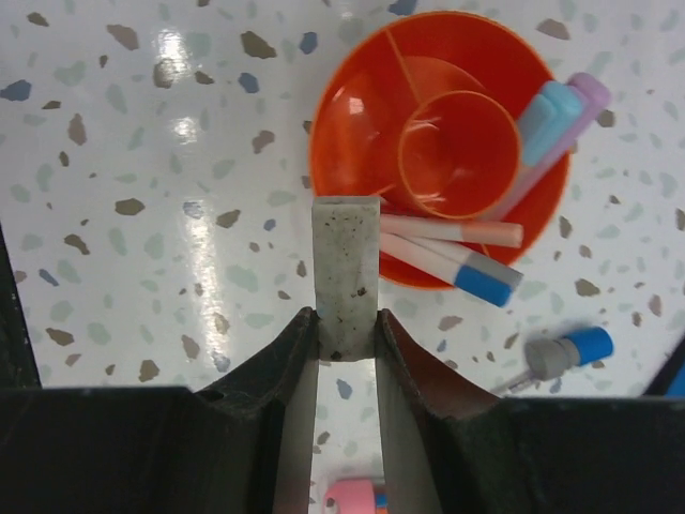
Would a sideways shift to the camera's right take the gripper away from or toward the blue-capped marker at (471, 278)?
A) away from
B) toward
B)
From the camera's view, which side of the grey-white speckled eraser block at (345, 258) should I push, right or left, to slide it toward the blue-capped marker at (471, 278)?
A) right
B) left
B)
Suppose one were moved onto the camera's line of sight to the other, both keeping their distances. Which of the grey-white speckled eraser block at (345, 258) or the blue-capped marker at (471, 278) would be blocked?
A) the blue-capped marker
B) the grey-white speckled eraser block
A)
Raising the minimum range of a depth filter until one of the grey-white speckled eraser block at (345, 258) or the blue-capped marker at (471, 278) is dropped, which goes first?
A) the blue-capped marker
B) the grey-white speckled eraser block
B)
